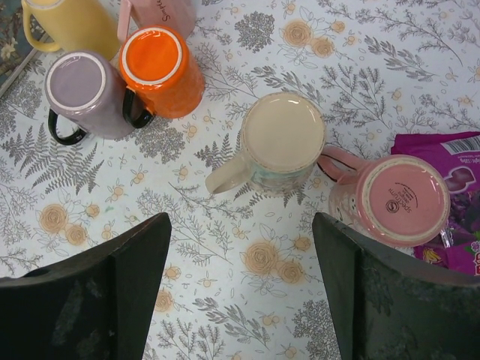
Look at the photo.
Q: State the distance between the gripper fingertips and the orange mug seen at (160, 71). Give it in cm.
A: Approx. 24.8 cm
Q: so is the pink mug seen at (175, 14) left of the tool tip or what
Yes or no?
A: Yes
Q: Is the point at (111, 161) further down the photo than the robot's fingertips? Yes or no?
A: No
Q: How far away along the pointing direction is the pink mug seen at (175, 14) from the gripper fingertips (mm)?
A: Approx. 326 mm
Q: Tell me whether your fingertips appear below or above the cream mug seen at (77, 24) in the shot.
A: Below
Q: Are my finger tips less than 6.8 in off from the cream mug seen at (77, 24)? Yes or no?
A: No
